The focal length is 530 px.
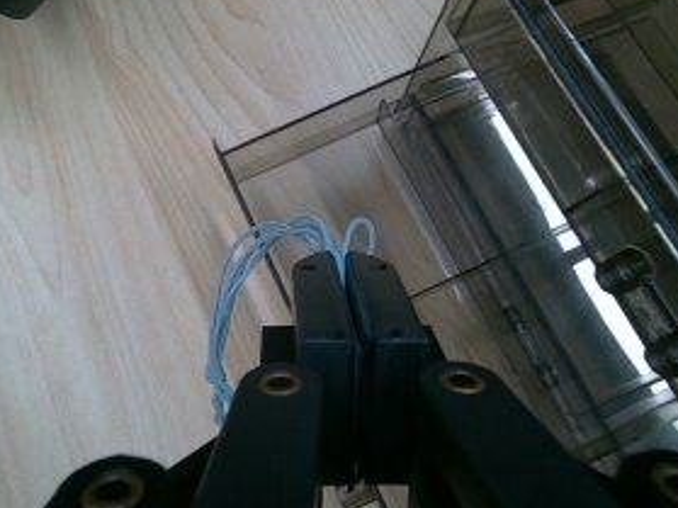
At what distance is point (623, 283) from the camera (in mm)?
154

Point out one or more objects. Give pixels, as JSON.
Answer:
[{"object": "box", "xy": [657, 115]}]

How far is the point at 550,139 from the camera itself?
17.1 centimetres

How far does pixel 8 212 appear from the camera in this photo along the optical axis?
0.711 ft

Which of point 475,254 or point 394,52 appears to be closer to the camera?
point 475,254

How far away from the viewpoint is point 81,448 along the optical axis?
0.194m

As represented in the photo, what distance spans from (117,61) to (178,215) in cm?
8.6

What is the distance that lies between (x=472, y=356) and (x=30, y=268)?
7.55 inches

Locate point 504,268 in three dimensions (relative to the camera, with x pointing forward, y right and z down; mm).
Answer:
(214, 64, 6)

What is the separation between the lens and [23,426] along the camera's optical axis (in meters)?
0.193

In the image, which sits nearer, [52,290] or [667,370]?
[667,370]

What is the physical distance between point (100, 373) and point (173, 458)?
0.146 feet

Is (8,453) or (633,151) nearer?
(633,151)

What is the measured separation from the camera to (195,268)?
223 millimetres

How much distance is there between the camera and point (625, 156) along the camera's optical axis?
0.492 feet

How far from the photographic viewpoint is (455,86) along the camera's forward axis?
0.660 ft

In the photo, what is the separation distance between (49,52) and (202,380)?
0.570 feet

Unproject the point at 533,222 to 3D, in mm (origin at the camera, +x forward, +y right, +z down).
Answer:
(203, 72, -12)
